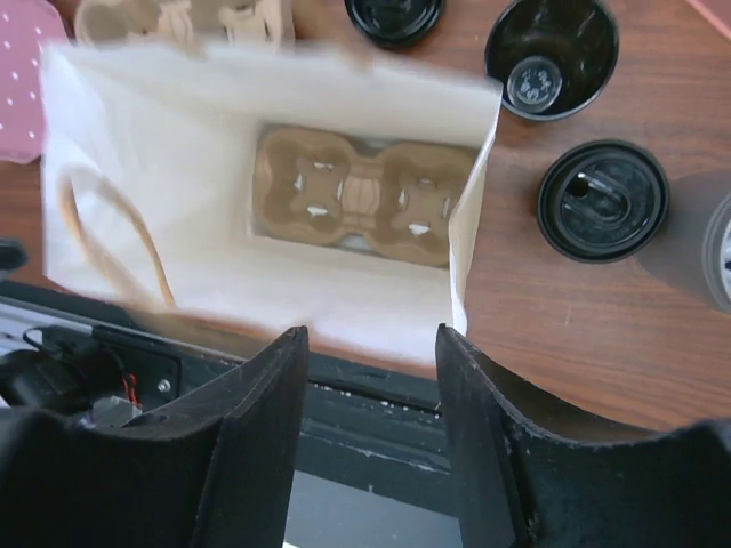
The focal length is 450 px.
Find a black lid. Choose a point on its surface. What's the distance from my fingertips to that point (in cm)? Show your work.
Where the fingertips would meet: at (370, 335), depth ~ 14.9 cm
Black lid: at (605, 193), depth ~ 31.3 cm
Forward = object depth - fingertip depth = 31.3 - 14.9 = 16.4 cm
Right of the fingertips ~ 16.4 cm
Down from the fingertips ~ -7.9 cm
Total distance = sqrt(forward**2 + right**2 + down**2) = sqrt(16.4**2 + 16.4**2 + (-7.9)**2) = 24.5 cm
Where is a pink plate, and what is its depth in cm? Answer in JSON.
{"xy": [18, 109], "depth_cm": 52.1}
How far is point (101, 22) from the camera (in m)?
0.432
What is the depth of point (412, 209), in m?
0.449
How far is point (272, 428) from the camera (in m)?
0.101
